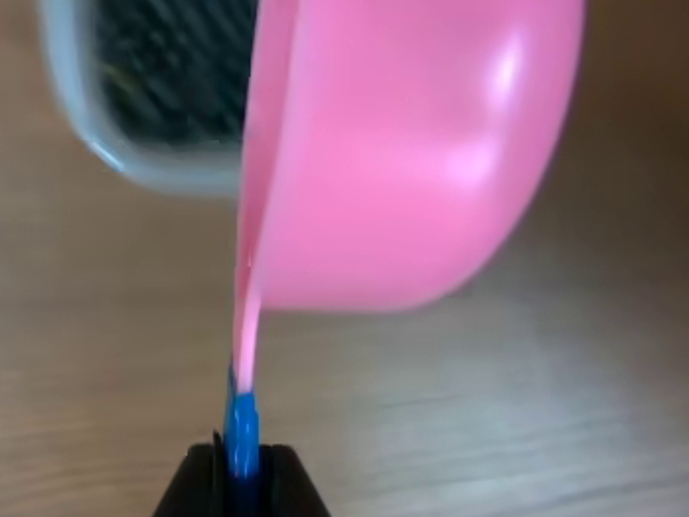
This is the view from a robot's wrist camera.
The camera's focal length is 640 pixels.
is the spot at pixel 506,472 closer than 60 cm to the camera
Yes.
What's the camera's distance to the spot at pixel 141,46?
About 24.1 cm.
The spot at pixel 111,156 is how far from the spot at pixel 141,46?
About 5.0 cm.
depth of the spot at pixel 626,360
About 41.7 cm.
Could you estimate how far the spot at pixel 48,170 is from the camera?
About 28.6 cm.
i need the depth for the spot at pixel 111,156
About 22.4 cm.
